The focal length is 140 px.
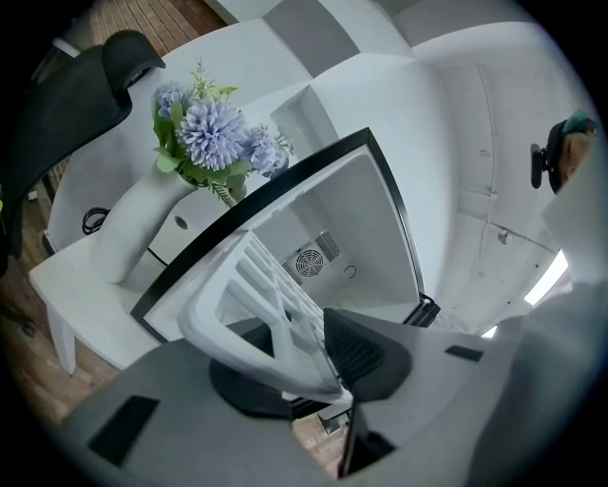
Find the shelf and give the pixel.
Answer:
[261, 305]

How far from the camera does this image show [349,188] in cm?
25.6

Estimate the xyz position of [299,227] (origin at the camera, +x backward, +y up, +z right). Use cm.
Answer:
(-38.0, 3.7, -1.4)

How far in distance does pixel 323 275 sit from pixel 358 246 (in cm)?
13.7

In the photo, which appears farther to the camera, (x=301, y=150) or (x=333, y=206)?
(x=301, y=150)

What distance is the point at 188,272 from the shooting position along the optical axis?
13.8 cm

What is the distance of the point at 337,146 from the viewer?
159 mm

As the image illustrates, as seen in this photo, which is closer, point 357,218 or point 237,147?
point 237,147

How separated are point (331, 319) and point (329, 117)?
2.156 ft

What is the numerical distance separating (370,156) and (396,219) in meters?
0.106

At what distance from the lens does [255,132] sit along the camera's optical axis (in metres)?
0.108

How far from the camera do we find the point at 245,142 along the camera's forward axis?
107 millimetres

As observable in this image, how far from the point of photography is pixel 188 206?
471mm

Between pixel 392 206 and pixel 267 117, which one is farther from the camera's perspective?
pixel 267 117

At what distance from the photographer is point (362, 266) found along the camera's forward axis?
0.437m

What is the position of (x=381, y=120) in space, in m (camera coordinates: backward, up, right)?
(-0.488, 0.551, 0.348)

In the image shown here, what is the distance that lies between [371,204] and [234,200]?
0.802 feet

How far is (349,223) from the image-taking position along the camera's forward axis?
1.116ft
